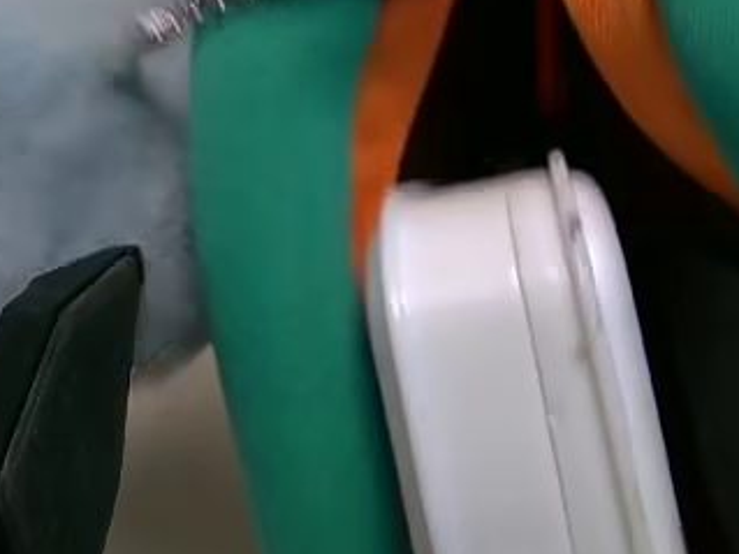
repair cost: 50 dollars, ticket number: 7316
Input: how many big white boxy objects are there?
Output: just one
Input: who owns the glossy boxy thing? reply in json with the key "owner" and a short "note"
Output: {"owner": null, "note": "can't tell who owns it from a photo"}
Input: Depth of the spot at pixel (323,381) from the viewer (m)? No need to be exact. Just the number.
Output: 0.12
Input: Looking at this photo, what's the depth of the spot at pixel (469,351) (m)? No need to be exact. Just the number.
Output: 0.11
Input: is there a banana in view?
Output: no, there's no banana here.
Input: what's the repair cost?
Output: 50 dollars
